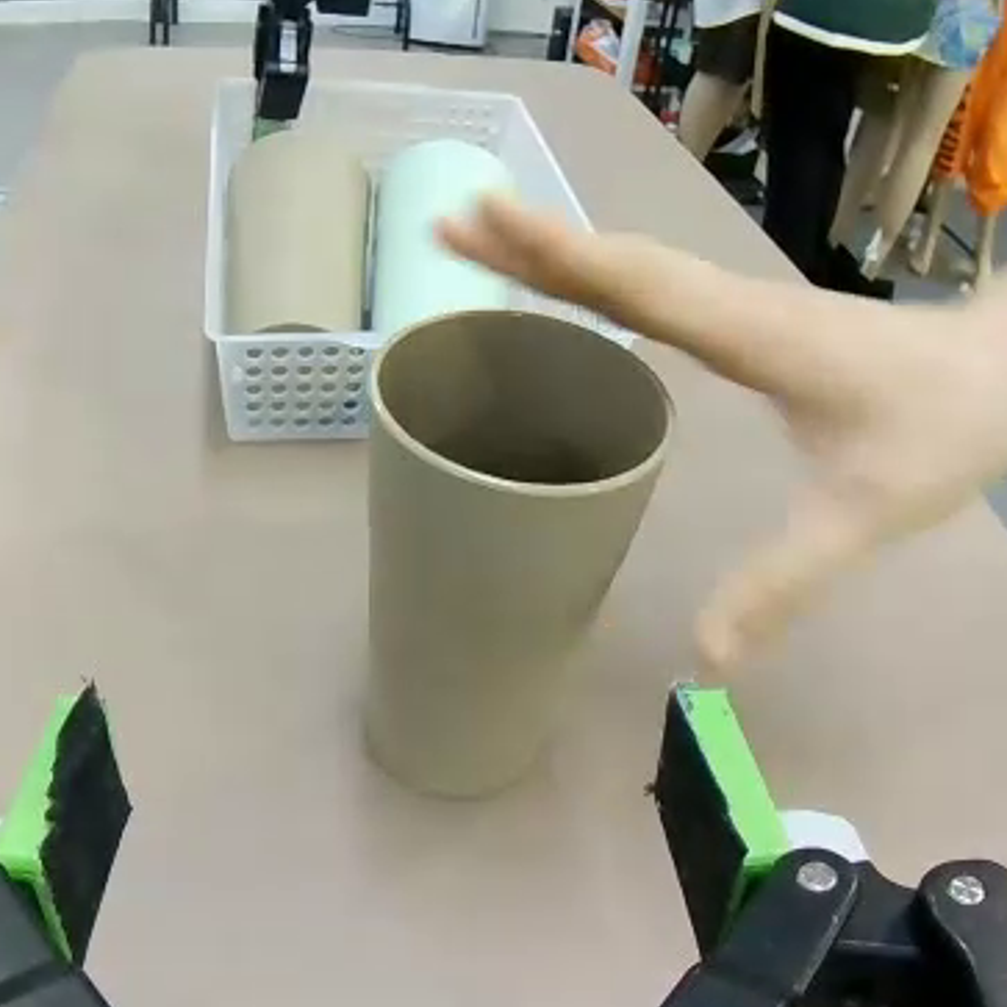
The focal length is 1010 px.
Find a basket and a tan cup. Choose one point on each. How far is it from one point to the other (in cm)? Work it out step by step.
Basket: pixel (292, 386), depth ≈ 46.8 cm
Tan cup: pixel (520, 434), depth ≈ 33.1 cm
Offset across the image ≈ 9.1 cm
Depth offset = 46.8 - 33.1 = 13.7 cm
Distance = √(offset across the image² + depth offset²) = √(9.1² + 13.7²) = 16.4 cm
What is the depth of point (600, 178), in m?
0.807
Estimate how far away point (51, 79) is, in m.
3.221
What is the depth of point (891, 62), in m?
1.957
